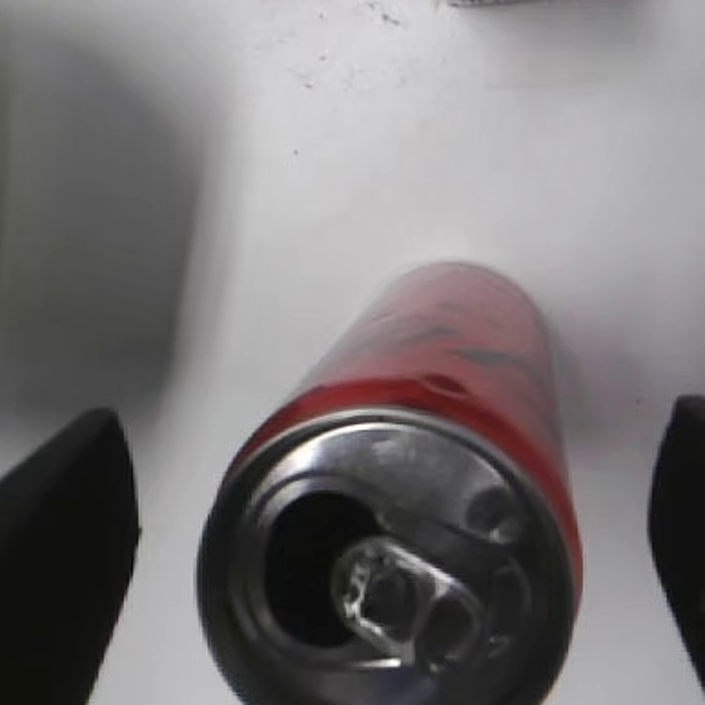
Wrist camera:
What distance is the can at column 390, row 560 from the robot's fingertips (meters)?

About 0.011 meters

